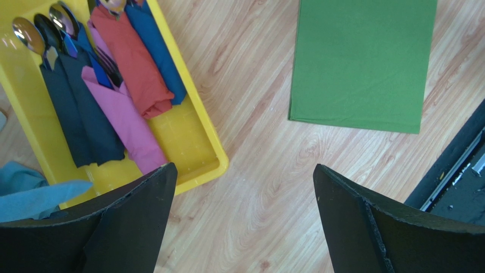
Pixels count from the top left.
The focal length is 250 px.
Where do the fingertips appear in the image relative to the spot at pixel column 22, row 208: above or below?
The fingertips appear above the spot at pixel column 22, row 208 in the image.
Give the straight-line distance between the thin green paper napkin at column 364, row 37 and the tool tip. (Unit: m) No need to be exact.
The distance from the fingertips to the thin green paper napkin at column 364, row 37 is 0.33 meters.
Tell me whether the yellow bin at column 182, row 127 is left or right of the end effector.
To bring the tool in line with the yellow bin at column 182, row 127, nudge it left.
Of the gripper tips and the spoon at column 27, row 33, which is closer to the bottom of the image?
The gripper tips are closer to the bottom edge than the spoon at column 27, row 33.
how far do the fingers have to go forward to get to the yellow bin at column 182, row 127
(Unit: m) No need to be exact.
The forward distance from the fingertips along the gripper's pointing direction to the yellow bin at column 182, row 127 is 0.18 meters.
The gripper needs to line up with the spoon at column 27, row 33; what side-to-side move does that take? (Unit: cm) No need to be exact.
The left/right gap between the gripper fingers and the spoon at column 27, row 33 measures 34 centimeters to the left.
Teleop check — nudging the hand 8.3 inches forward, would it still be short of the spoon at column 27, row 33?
yep
